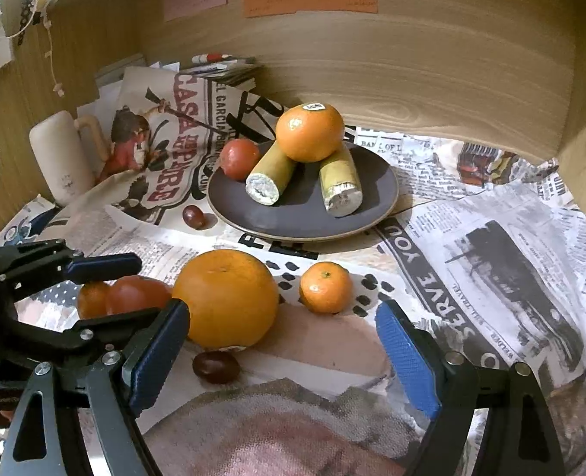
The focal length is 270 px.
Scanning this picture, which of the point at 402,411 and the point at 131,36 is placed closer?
the point at 402,411

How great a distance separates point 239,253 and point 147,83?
330 mm

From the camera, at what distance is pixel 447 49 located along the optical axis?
245mm

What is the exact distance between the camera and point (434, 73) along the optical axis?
10.94 inches

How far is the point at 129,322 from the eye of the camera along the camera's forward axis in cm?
11.0

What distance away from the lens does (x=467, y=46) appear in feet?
0.75

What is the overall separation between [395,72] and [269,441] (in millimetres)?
417

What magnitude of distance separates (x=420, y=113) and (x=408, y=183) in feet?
0.42

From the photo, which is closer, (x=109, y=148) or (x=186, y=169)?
(x=186, y=169)

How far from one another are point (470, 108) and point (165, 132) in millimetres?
453

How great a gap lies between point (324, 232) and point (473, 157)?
11.41 inches

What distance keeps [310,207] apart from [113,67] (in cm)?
47.7

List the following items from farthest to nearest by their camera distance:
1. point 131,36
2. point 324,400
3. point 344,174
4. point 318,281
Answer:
point 131,36 > point 344,174 > point 318,281 > point 324,400

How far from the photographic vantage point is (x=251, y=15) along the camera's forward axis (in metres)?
0.31

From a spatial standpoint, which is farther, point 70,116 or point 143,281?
point 70,116

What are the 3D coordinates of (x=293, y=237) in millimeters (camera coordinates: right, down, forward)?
(0, 0, 196)

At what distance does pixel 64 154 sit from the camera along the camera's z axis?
0.27 metres

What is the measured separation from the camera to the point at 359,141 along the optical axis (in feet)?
1.24

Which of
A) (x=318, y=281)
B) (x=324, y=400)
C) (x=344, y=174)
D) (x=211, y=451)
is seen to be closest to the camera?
(x=211, y=451)

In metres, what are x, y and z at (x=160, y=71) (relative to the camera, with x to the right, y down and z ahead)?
(-0.188, -0.239, 0.294)

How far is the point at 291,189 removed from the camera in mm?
271

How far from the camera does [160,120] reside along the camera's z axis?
34.0cm

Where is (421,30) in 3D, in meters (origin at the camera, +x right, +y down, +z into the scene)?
(0.175, -0.273, 0.243)
